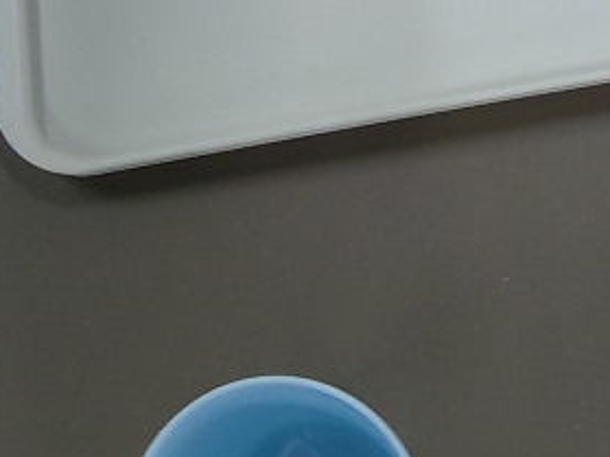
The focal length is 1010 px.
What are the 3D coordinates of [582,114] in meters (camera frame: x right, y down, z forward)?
(0.096, -0.039, 0.344)

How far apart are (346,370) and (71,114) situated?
13.9 cm

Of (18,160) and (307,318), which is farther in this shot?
(18,160)

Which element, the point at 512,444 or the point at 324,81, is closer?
the point at 512,444

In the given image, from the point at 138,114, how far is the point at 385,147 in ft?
0.302

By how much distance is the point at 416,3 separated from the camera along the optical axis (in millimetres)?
362

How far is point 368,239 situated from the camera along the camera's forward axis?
1.140 ft

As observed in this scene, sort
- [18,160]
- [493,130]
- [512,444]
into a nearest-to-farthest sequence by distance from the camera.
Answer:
[512,444] → [493,130] → [18,160]

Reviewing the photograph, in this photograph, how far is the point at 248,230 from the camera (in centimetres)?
35.6

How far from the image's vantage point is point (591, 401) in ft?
1.062

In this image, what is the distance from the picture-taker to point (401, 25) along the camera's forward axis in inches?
14.23

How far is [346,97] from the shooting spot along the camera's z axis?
359mm

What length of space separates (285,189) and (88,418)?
0.340 feet

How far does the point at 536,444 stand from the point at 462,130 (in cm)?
10.8

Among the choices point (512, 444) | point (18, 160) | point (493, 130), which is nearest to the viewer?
point (512, 444)

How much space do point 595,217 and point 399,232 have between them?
6.6cm

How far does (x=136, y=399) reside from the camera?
1.147ft

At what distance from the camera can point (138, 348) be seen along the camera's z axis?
35.3 centimetres

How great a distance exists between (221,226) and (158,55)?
70mm

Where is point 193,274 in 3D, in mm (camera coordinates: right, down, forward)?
(-39, 16, 356)

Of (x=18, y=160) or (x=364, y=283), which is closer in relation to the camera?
(x=364, y=283)

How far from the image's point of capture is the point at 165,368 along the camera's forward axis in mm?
350

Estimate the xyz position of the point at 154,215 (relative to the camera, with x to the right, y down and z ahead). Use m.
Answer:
(-0.054, -0.005, 0.363)
